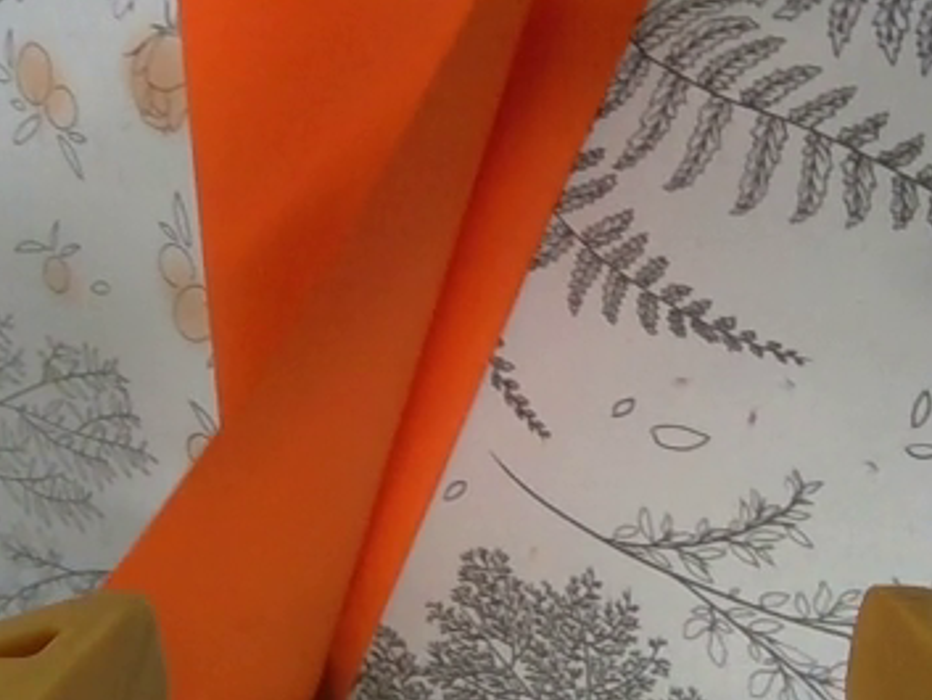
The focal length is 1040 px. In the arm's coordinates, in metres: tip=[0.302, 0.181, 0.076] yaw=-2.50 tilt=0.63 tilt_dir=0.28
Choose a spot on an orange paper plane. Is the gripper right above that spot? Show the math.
Orange paper plane: at (431, 128)
Spot straight below the gripper: (758, 419)
Error right in the picture ≈ -0.034 m
Error up in the picture ≈ 0.040 m
Picture right, in the arm's axes = (cos(yaw), sin(yaw)) = (cos(-2.50), sin(-2.50)) = (-0.801, -0.598)
Picture up, in the arm's axes = (-sin(yaw), cos(yaw)) = (0.598, -0.801)
Move = error right × picture right + error up × picture up = -0.034 × (-0.801, -0.598) + 0.040 × (0.598, -0.801) = (0.051, -0.012) m
New position = tip + move = (0.302, 0.181) + (0.051, -0.012) = (0.353, 0.169) m
Length of the move = √(0.051² + (-0.012)²) = 0.052 m
Lined up (within 0.02 m)? 0.052 ≥ 0.02, so no
